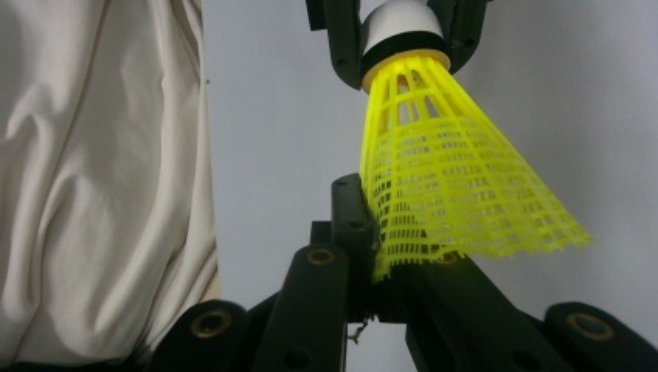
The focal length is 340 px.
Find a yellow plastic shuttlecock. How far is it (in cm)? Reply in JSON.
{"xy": [460, 199], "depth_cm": 6.9}
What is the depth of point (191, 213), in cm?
23.8
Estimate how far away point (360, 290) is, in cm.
7.9
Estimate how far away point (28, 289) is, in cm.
19.9
